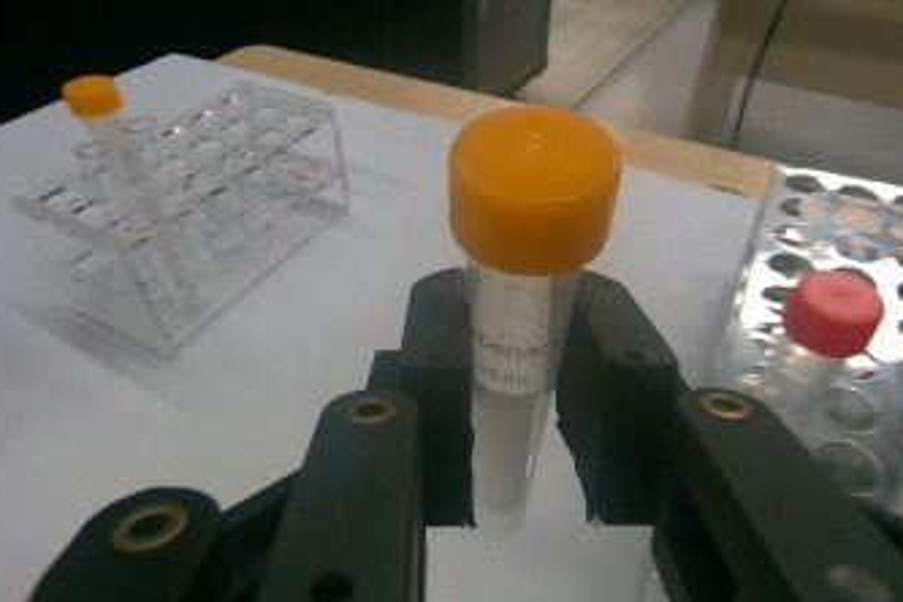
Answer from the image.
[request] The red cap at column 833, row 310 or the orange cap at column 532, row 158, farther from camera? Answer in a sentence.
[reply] Between the red cap at column 833, row 310 and the orange cap at column 532, row 158, the object deeper in the scene is the red cap.
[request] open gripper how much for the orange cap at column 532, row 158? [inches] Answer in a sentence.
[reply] The physical width of the orange cap at column 532, row 158 comes out to 0.7 inches.
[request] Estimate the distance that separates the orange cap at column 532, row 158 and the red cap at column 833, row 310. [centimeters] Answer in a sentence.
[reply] The actual distance between the orange cap at column 532, row 158 and the red cap at column 833, row 310 is close to 10.5 centimeters.
